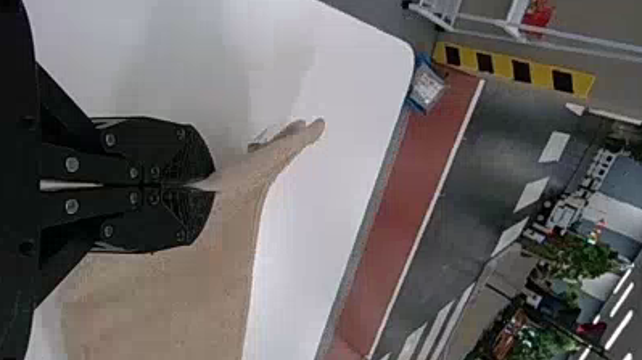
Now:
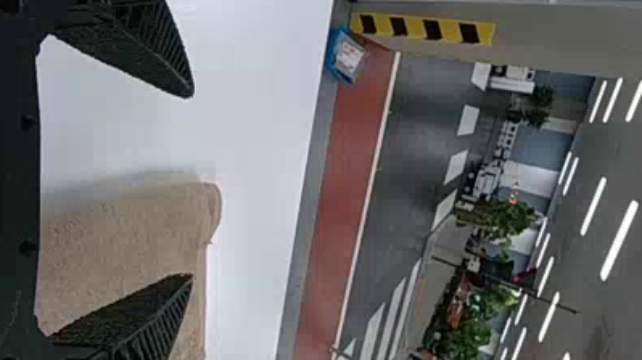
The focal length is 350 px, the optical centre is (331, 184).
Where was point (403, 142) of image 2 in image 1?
[473, 167]
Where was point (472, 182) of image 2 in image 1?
[547, 212]
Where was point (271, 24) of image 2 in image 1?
[323, 174]
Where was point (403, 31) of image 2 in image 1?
[488, 68]
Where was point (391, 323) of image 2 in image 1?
[430, 345]
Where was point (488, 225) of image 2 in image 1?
[557, 262]
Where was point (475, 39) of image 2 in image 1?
[568, 89]
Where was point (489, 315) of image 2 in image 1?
[543, 355]
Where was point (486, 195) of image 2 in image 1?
[562, 228]
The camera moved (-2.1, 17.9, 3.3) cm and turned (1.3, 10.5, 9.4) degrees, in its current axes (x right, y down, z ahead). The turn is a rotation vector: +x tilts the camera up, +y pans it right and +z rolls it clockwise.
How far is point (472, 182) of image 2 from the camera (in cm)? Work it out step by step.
Match in image 1: (547, 212)
Lens distortion: small
Without the rotation = (547, 212) rotated by (-1.3, -10.5, -9.4) degrees = (469, 190)
Parallax in y = 190 - 182 = 8 px, too small to triangulate
Depth ≈ 883.0 cm
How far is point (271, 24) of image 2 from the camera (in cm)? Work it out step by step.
Match in image 1: (323, 174)
Lens distortion: small
Without the rotation = (323, 174) rotated by (-1.3, -10.5, -9.4) degrees = (257, 189)
Parallax in y = 189 - 24 = 165 px
Pixels from centre = 189 - 184 = 5 px
Depth = (focal length · move down - pixels from centre · move ahead) / parallax = (350 · 17.9 - 5 · 3.3) / 165 = (6265 - 16.5) / 165 = 6248.5 / 165 = 37.9 cm
